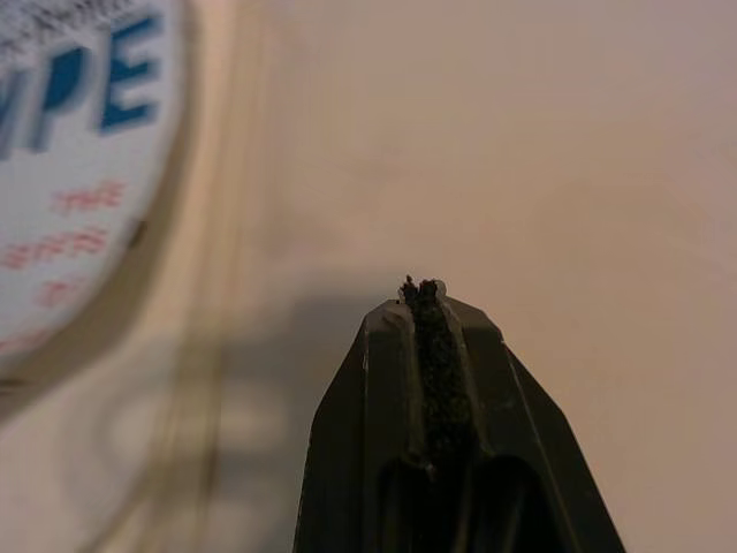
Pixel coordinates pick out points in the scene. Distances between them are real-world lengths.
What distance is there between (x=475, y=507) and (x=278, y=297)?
0.303 feet

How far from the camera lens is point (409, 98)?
0.156 m

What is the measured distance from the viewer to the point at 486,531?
61 millimetres

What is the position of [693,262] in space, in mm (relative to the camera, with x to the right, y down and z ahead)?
(86, -3, 122)

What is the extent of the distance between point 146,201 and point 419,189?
0.262 feet

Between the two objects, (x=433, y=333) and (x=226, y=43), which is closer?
(x=433, y=333)

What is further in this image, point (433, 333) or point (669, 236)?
point (669, 236)

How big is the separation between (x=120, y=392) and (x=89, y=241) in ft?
0.146

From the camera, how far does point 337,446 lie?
0.207 ft

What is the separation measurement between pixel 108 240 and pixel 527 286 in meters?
0.117

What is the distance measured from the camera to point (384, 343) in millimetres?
77

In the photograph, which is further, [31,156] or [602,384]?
[31,156]

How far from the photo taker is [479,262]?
13.3 cm

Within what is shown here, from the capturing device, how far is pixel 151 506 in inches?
4.54

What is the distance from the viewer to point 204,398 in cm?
12.8

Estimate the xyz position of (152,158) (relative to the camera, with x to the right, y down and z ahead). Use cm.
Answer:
(-6.3, -3.3, 13.6)

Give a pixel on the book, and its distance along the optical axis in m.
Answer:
(69,173), 0.144 m

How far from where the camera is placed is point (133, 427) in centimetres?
11.7
